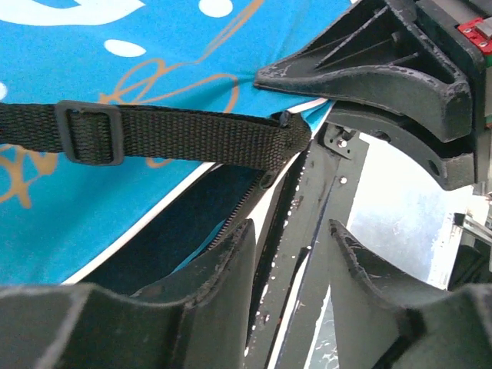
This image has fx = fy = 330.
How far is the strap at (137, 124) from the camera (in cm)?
12.9
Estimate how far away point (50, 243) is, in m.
0.12
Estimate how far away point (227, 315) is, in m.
0.09
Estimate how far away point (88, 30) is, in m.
0.17
